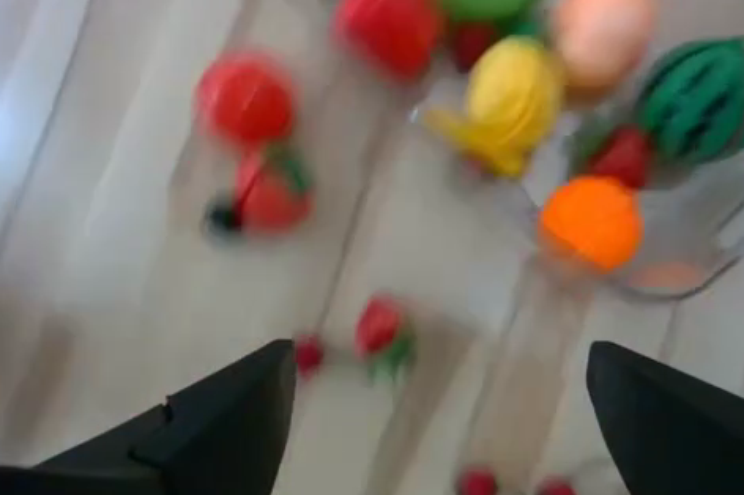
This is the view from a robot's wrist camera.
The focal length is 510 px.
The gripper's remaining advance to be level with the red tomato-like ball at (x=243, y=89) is 19.6 cm.
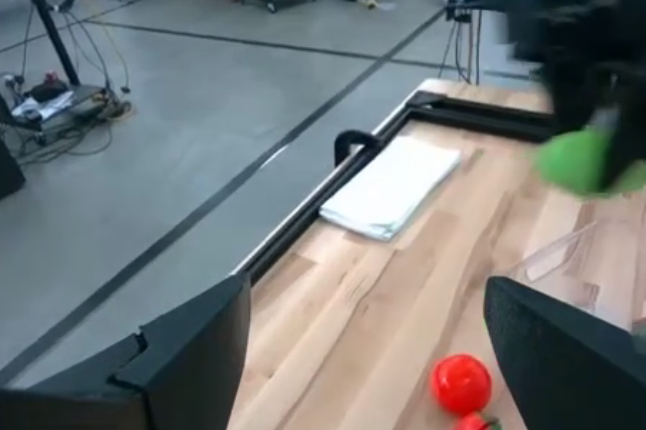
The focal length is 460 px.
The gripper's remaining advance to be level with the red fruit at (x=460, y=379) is 22.2 cm.
